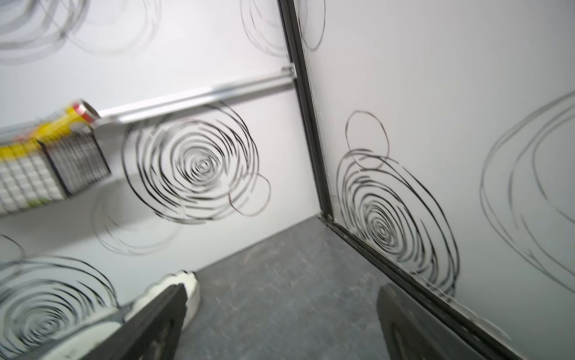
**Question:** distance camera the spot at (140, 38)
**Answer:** 43.1 cm

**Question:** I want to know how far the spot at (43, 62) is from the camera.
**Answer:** 39.5 cm

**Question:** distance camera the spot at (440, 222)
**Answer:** 30.5 cm

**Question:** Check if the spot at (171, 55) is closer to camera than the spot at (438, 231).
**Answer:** no

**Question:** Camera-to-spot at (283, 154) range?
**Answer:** 58.8 cm

